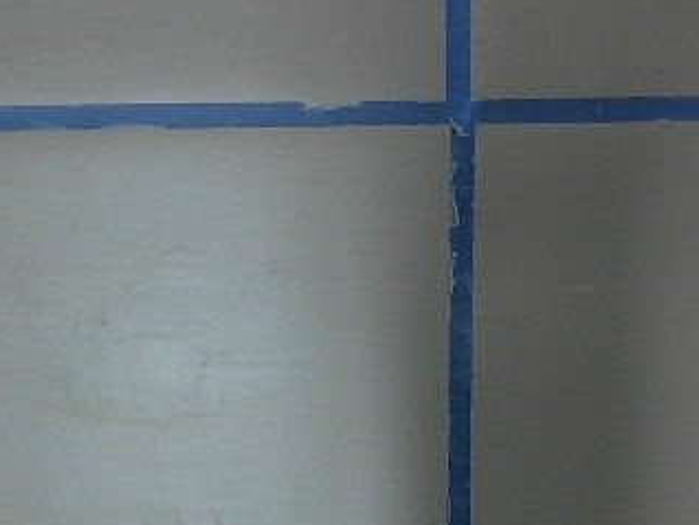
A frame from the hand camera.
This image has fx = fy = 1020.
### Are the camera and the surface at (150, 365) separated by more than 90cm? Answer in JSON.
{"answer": false}

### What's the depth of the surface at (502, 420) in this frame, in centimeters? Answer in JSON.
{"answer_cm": 43.8}

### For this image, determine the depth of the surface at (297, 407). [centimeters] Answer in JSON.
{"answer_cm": 43.8}

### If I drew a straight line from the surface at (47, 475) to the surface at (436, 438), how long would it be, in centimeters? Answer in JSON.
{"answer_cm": 17.2}

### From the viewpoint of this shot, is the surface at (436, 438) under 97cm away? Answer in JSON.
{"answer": true}

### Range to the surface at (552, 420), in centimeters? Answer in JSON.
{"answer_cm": 43.8}

